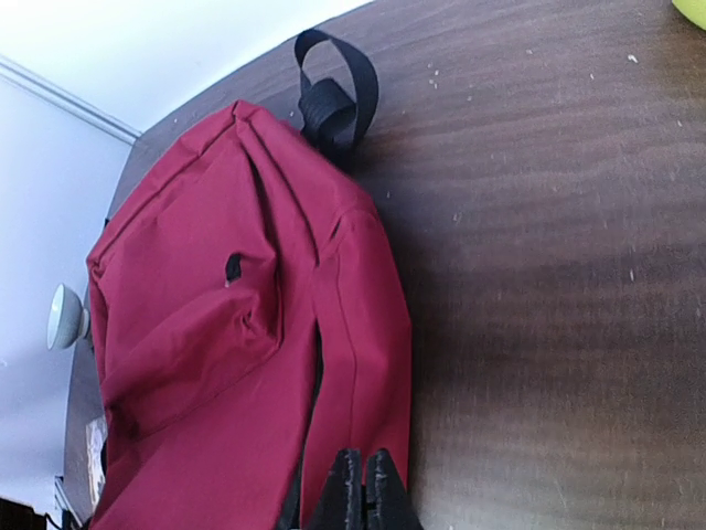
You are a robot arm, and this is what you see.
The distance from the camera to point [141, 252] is 12 inches.
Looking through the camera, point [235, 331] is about 9 inches away.
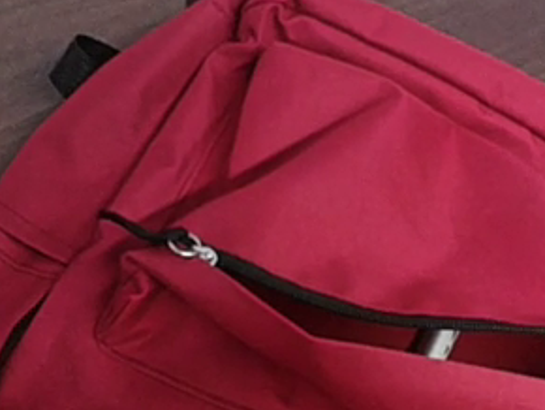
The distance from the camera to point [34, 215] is 11 inches.
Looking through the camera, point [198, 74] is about 13 inches away.
